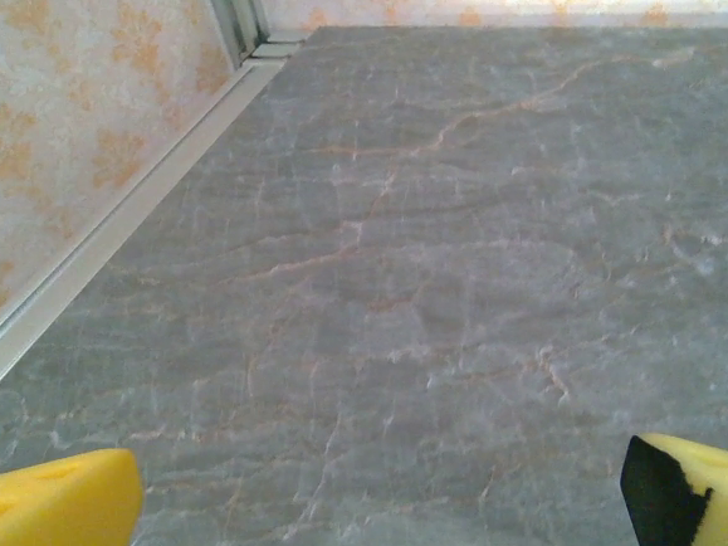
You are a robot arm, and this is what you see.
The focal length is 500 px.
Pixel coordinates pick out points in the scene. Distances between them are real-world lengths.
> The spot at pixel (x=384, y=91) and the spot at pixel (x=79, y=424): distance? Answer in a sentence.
That's roughly 27 cm.
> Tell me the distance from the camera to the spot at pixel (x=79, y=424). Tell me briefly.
About 20 cm.
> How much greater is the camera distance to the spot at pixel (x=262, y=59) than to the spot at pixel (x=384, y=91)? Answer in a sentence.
The spot at pixel (x=262, y=59) is 11 cm farther back.
